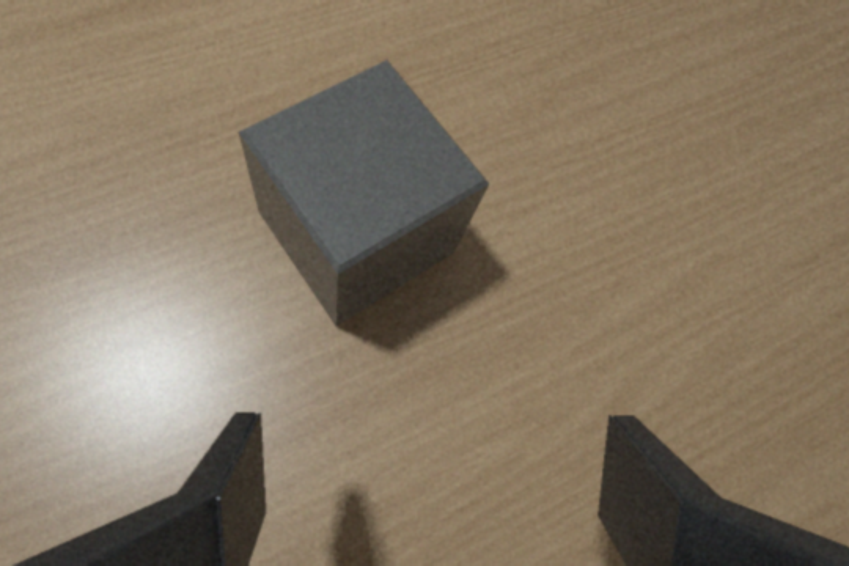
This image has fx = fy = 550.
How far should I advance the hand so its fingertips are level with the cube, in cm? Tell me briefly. 4.9 cm.
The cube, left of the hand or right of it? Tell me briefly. left
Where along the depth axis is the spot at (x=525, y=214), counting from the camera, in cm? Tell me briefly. I'd estimate 21.3 cm.
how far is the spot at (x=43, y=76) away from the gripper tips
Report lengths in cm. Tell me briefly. It's 21.1 cm.
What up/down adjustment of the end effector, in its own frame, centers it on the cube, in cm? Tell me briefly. I'd say 5.5 cm up.
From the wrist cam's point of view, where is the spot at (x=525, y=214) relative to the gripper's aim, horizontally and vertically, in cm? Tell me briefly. Translate 4.4 cm right and 4.0 cm up.
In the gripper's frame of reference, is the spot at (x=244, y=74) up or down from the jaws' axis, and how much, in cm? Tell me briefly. It's 9.4 cm up.
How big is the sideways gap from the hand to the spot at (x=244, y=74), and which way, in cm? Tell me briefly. About 6.8 cm left, I think.
